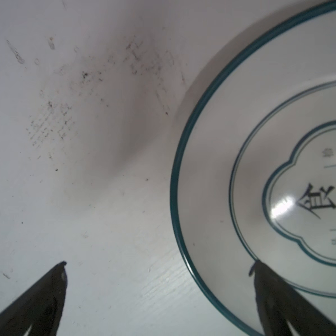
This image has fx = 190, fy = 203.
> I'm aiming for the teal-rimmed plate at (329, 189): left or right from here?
right
